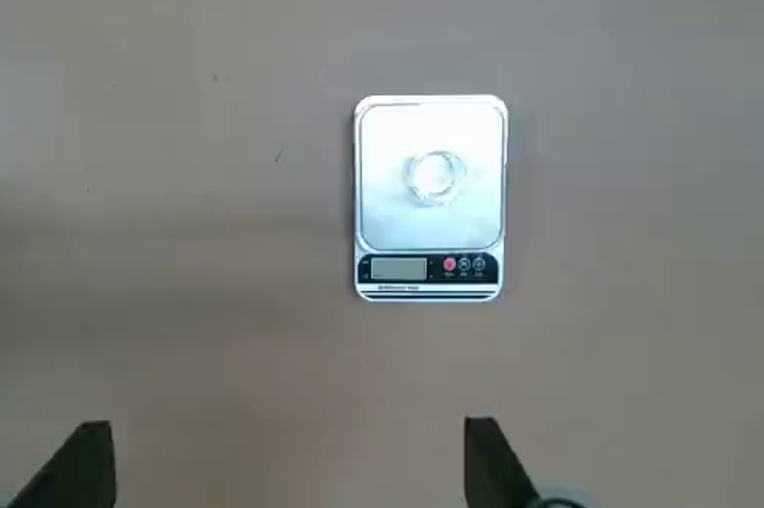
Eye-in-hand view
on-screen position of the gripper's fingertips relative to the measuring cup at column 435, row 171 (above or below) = below
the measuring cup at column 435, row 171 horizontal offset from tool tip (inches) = right by 4.3
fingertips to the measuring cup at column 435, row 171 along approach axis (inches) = 16.4
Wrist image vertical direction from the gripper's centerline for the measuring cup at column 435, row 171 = up
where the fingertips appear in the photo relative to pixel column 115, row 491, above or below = above
